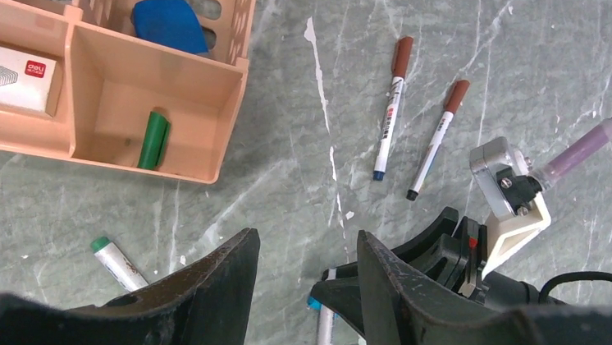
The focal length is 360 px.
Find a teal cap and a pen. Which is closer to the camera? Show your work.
Teal cap: at (102, 241), depth ≈ 23.9 cm
Pen: at (404, 45), depth ≈ 33.6 cm
Compare the depths: 23.9 < 33.6
Answer: teal cap
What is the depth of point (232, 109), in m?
0.21
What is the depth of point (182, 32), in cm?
24.0
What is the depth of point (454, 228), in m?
0.24
